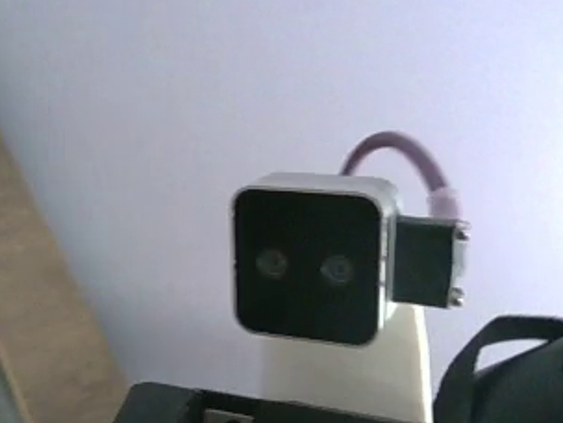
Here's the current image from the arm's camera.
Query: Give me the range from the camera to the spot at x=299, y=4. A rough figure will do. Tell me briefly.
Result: 73 cm, roughly.
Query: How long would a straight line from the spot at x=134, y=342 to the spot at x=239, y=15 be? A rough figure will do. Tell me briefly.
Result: roughly 35 cm
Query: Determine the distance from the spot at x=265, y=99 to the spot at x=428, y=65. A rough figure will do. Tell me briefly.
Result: Looks like 16 cm.
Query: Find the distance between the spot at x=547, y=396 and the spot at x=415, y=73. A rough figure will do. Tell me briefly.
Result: Roughly 51 cm.
